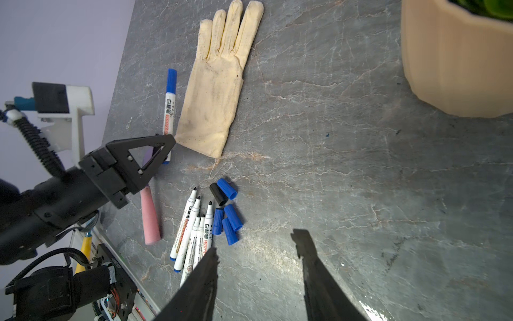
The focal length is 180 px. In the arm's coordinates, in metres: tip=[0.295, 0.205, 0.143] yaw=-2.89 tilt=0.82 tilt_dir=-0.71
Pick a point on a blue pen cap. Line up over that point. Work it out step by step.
Blue pen cap: pixel (171, 72)
Where the gripper would land: (317, 219)
Error right in the image ≈ -0.192 m
Error up in the image ≈ 0.197 m
Image right, in the arm's axes = (cos(yaw), sin(yaw)) = (cos(-2.89), sin(-2.89)) = (-0.969, -0.249)
Image up, in the arm's axes = (-sin(yaw), cos(yaw)) = (0.249, -0.969)
Move = error right · image right + error up · image up = -0.192 · (-0.969, -0.249) + 0.197 · (0.249, -0.969) = (0.235, -0.143) m
New position = tip + move = (0.295, 0.205) + (0.235, -0.143) = (0.530, 0.062) m
Distance to move = √(0.235² + (-0.143)²) = 0.275 m
Lined up before moving (within 0.02 m)? 0.275 ≥ 0.02, so no
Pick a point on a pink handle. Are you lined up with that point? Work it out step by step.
Pink handle: pixel (150, 224)
Where the gripper would land: (317, 219)
Error right in the image ≈ -0.306 m
Error up in the image ≈ -0.029 m
Image right, in the arm's axes = (cos(yaw), sin(yaw)) = (cos(-2.89), sin(-2.89)) = (-0.969, -0.249)
Image up, in the arm's axes = (-sin(yaw), cos(yaw)) = (0.249, -0.969)
Move = error right · image right + error up · image up = -0.306 · (-0.969, -0.249) + (-0.029) · (0.249, -0.969) = (0.289, 0.104) m
New position = tip + move = (0.295, 0.205) + (0.289, 0.104) = (0.584, 0.309) m
Distance to move = √(0.289² + 0.104²) = 0.307 m
Lined up (within 0.02 m)? 0.307 ≥ 0.02, so no
